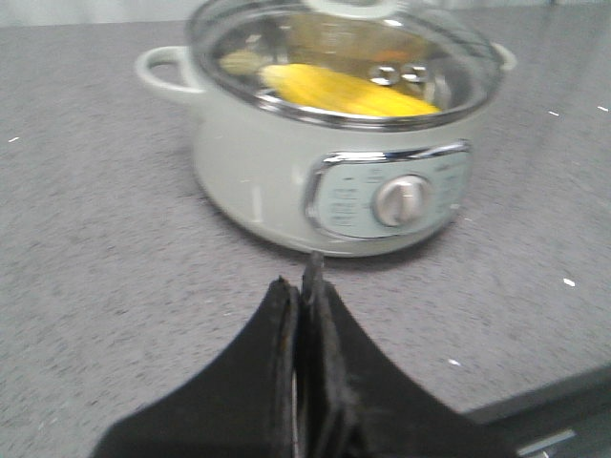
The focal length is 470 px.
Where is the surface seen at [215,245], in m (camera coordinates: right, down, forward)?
(-0.073, 0.031, 0.377)

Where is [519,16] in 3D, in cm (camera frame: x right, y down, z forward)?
(38.0, -34.0, 84.0)

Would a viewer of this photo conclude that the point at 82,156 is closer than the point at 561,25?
Yes

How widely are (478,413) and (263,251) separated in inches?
7.45

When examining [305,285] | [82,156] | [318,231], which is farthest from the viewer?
[82,156]

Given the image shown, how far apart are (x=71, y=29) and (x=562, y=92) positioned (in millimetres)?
674

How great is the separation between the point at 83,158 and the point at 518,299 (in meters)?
0.40

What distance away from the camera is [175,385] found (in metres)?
0.29

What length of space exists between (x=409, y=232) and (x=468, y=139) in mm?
75

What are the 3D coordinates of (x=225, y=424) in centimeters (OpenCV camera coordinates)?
(-0.9, 2.5, 5.4)

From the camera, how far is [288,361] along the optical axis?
0.282 ft

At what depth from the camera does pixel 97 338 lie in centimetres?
30.9

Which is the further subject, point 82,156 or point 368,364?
point 82,156

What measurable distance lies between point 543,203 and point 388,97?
0.638 ft

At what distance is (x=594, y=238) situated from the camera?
0.42 meters

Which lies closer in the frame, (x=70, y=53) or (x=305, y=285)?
(x=305, y=285)

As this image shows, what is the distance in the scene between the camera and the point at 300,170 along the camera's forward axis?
30.2 centimetres

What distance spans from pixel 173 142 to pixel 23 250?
0.568ft

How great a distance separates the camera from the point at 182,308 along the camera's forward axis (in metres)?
0.33

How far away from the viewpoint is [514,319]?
35.0cm

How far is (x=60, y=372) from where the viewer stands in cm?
29.0

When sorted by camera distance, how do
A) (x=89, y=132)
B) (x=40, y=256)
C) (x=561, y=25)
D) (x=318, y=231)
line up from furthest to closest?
(x=561, y=25)
(x=89, y=132)
(x=40, y=256)
(x=318, y=231)

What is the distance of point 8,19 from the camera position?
0.63 m
